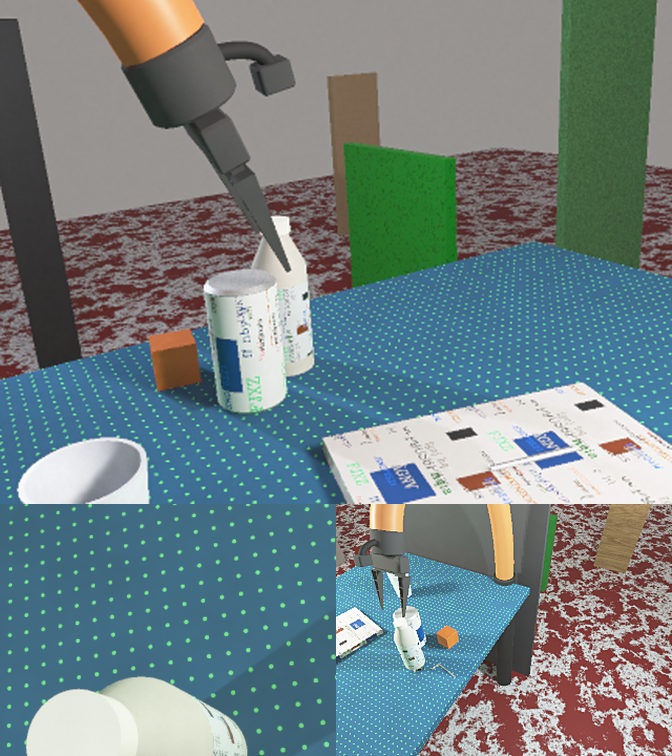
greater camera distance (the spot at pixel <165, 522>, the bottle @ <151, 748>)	The spot at pixel <165, 522>
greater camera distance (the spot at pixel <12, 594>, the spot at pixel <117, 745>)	The spot at pixel <12, 594>
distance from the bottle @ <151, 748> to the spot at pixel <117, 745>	2.3 cm
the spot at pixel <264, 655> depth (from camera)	28.8 cm
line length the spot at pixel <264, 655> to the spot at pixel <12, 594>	19.4 cm
